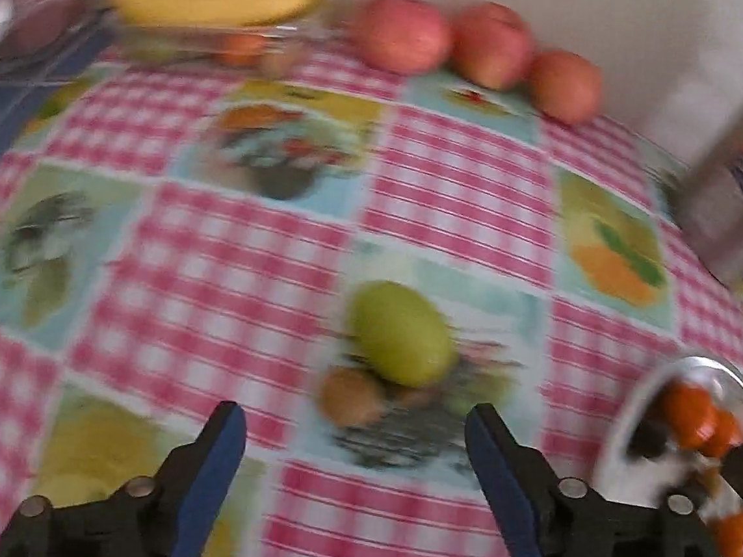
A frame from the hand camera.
Q: Where in the image can you see a green fruit?
A: 404,333
Q: Where in the image do you see a small brown fruit, and how far from the camera (in m)?
A: 350,395, 0.164 metres
Q: At which pixel can you see the tabletop, and how far away, in m?
A: 241,247, 0.207 metres
Q: Point to the steel bowl.
A: 690,364
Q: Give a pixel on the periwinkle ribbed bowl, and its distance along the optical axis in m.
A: not visible
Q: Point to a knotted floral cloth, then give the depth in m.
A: not in view
